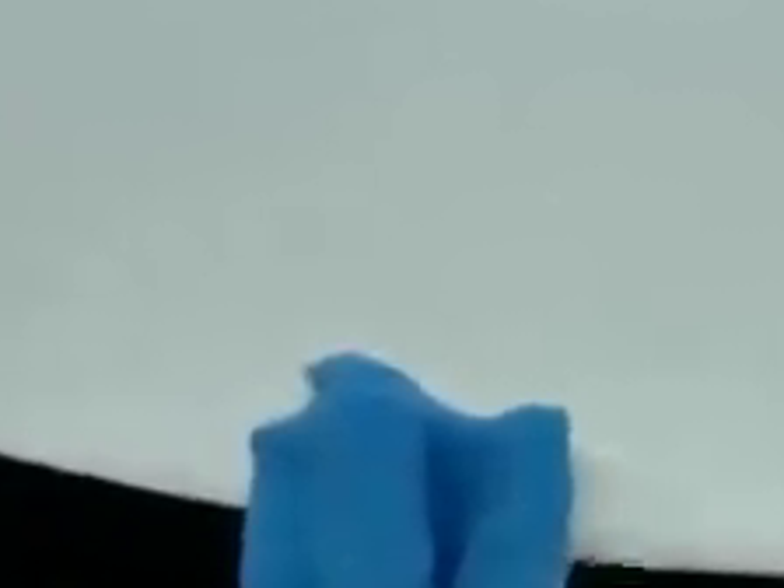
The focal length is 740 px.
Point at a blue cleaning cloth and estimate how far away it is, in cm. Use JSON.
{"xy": [404, 516], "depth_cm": 11.1}
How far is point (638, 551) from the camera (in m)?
0.130
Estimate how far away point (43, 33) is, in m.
0.265
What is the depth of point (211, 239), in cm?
19.3
